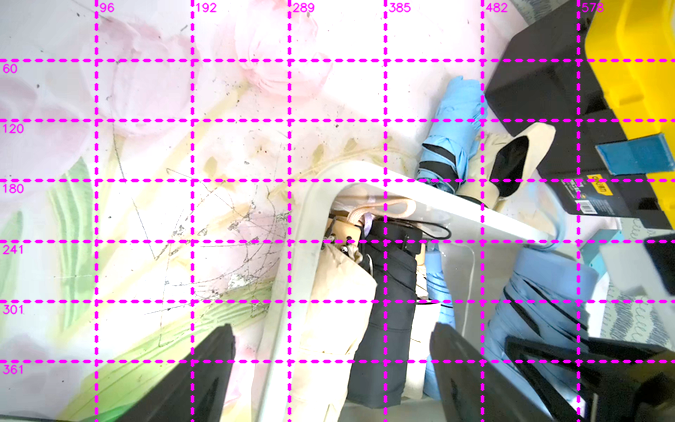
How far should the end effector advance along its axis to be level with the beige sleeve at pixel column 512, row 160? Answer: About 21.2 centimetres
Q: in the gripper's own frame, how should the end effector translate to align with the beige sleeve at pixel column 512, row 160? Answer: Right 21.5 centimetres, up 0.5 centimetres
